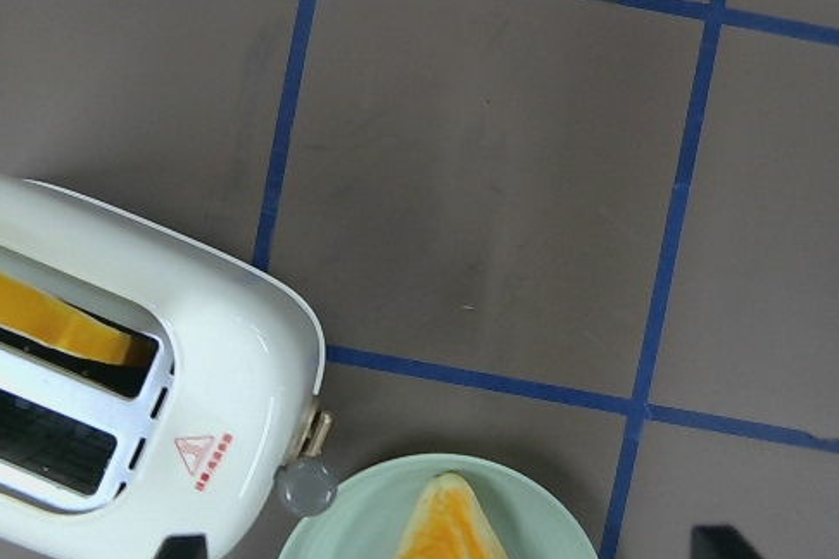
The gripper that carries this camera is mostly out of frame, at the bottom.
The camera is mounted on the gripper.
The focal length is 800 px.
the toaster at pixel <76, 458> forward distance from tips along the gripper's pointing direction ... 7 in
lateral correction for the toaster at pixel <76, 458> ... left
